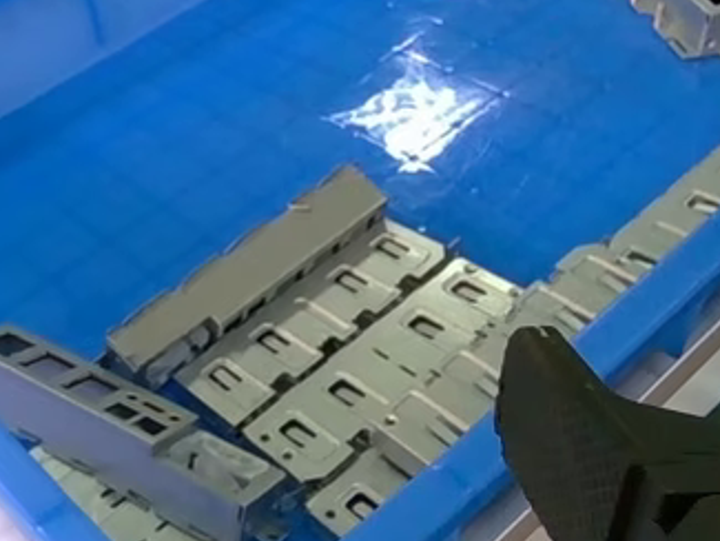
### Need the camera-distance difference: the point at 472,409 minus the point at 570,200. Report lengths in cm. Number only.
-10.1

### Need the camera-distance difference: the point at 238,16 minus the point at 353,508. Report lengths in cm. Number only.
25.2

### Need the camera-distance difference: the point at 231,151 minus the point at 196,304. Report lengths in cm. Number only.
11.5

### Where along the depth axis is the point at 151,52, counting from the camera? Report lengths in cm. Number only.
53.8

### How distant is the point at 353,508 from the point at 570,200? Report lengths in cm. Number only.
18.3

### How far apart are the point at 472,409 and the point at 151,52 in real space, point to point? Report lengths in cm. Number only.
30.8

